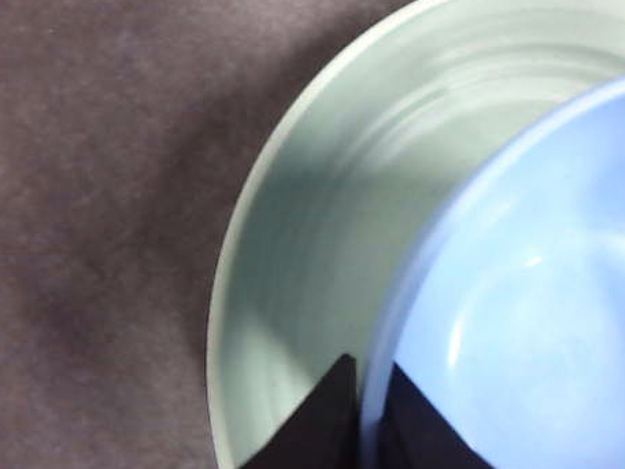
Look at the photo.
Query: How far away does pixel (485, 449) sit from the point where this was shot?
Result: ~15.4 cm.
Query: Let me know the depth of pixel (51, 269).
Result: ~16.5 cm.
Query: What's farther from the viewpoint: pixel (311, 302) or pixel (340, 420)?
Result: Pixel (311, 302).
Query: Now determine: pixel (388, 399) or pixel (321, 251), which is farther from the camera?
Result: Pixel (321, 251).
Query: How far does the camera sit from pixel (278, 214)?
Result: ~15.2 cm.
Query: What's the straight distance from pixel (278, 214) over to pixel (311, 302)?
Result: ~2.7 cm.
